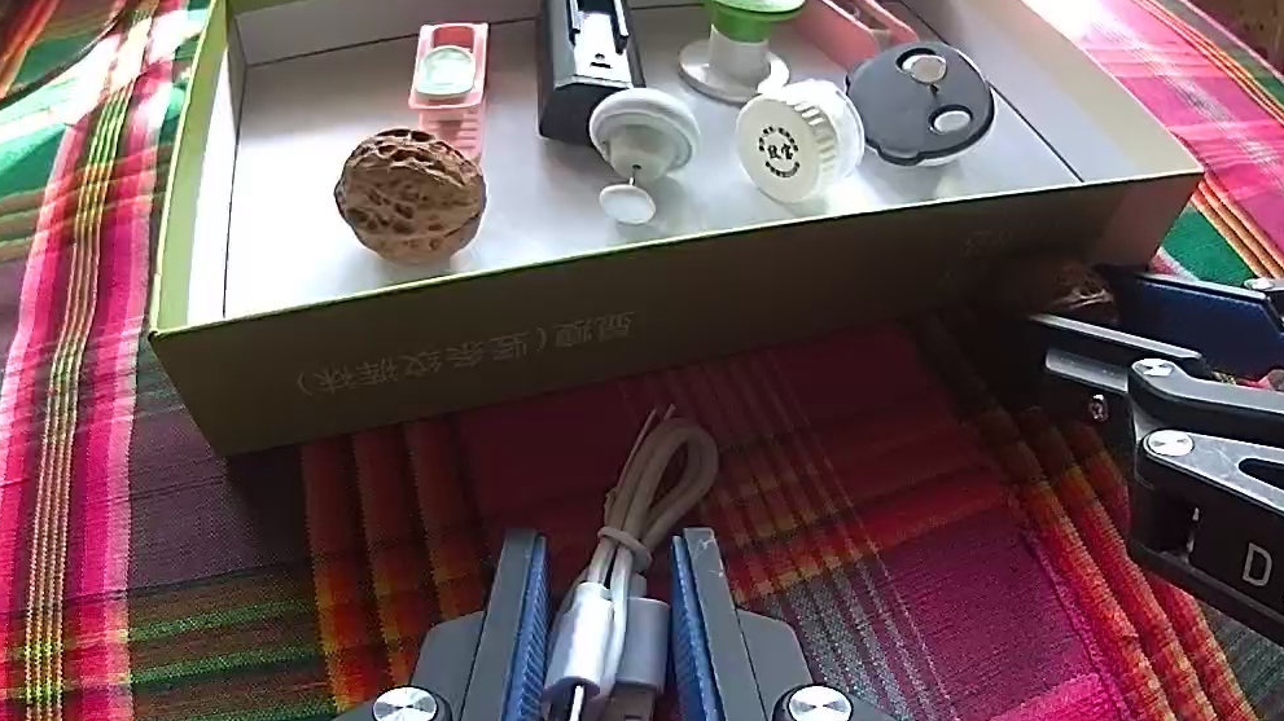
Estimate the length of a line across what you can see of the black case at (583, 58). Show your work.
Physical size ≈ 2.3 cm
Edge pixels: (542, 58), (631, 58)
Size in the image = 631 - 542 = 89 px
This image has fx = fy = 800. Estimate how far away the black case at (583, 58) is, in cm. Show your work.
Distance = focal length · physical size / size in the image = 800 · 2.3 / 89 = 20.7 cm
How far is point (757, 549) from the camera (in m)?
0.134
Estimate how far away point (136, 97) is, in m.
0.217
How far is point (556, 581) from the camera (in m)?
0.129
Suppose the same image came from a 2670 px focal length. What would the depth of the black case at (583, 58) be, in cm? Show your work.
Distance = focal length · physical size / size in the image = 2670 · 2.3 / 89 = 69.0 cm
